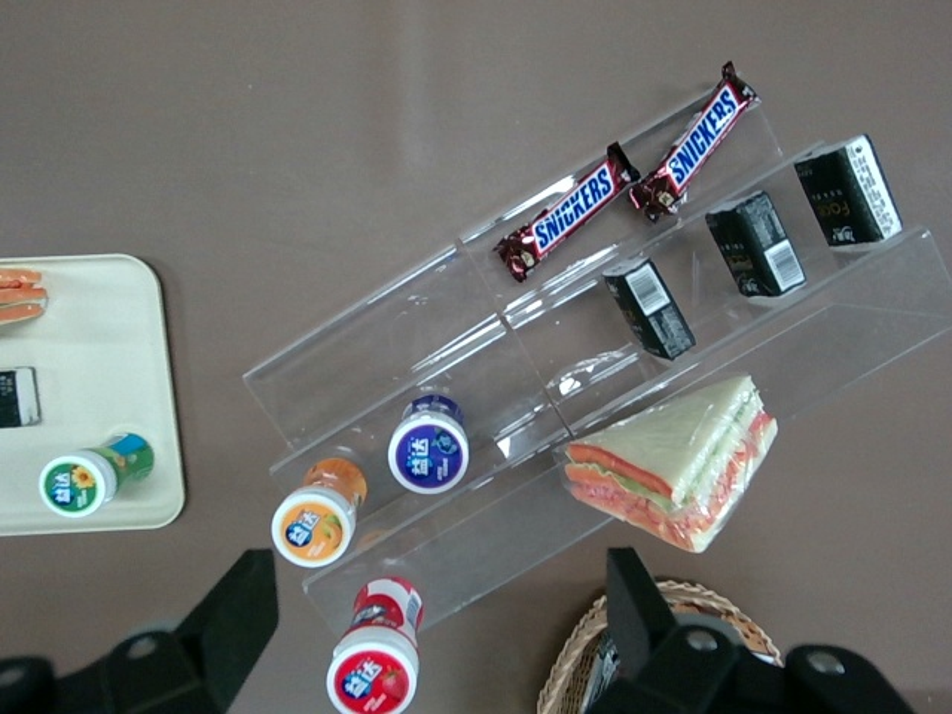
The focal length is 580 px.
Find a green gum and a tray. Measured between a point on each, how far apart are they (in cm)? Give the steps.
Green gum: pixel (82, 479), depth ≈ 47.5 cm
Tray: pixel (103, 326), depth ≈ 54.1 cm
Difference in the image plane ≈ 13.5 cm
Depth difference = 54.1 − 47.5 = 6.6 cm
Total distance = √(difference in the image plane² + depth difference²) = √(13.5² + 6.6²) = 15.0 cm
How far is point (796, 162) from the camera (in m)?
0.45
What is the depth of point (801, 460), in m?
0.58
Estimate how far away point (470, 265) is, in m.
0.54
